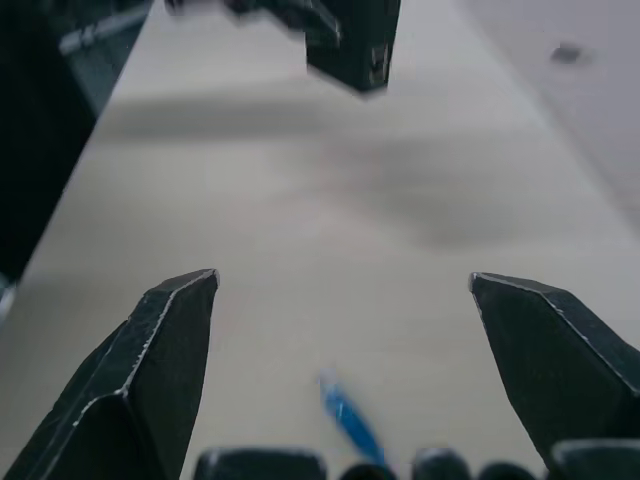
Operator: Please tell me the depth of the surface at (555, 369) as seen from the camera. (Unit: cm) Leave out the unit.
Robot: 7.0
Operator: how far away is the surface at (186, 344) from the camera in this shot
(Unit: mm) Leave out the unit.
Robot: 77
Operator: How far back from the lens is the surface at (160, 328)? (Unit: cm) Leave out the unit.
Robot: 6.6
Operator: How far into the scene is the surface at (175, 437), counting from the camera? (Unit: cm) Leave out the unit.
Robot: 7.0
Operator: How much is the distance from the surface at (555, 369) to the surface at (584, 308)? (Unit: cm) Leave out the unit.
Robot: 1.2
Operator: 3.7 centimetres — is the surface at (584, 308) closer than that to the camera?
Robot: No.
